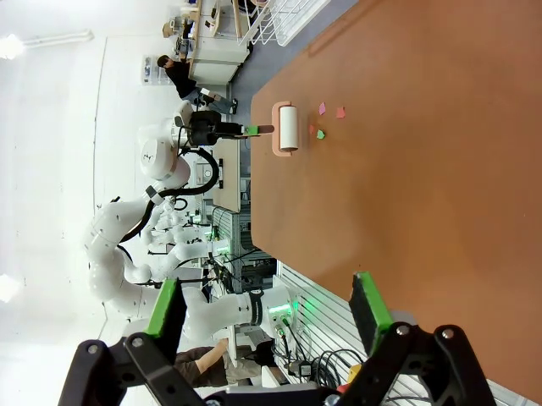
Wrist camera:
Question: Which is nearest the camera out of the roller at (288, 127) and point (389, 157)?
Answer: Point (389, 157) sits closer.

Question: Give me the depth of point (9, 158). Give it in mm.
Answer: About 3365 mm from the camera.

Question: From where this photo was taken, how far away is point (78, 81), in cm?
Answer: 372.0 cm or so.

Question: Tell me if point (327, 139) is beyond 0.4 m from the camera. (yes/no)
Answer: yes

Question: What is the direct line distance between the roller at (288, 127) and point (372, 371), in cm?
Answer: roughly 68.5 cm

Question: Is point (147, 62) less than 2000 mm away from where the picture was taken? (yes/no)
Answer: no

